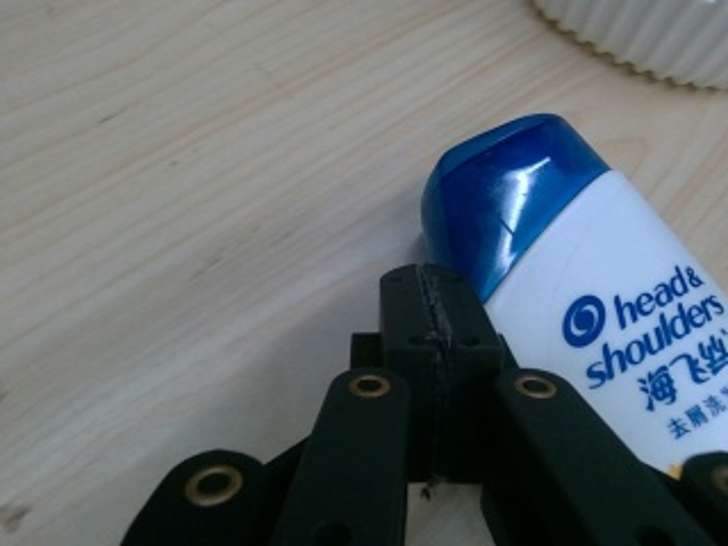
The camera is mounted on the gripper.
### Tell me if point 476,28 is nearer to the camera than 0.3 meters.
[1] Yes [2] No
[1] Yes

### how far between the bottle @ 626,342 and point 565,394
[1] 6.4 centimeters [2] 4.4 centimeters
[2] 4.4 centimeters

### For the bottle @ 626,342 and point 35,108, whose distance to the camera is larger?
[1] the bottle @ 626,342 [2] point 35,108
[2] point 35,108

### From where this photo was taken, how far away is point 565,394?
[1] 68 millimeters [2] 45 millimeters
[1] 68 millimeters

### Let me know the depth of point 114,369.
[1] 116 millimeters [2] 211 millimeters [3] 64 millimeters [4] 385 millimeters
[1] 116 millimeters

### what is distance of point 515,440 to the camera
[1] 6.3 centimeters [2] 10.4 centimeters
[1] 6.3 centimeters

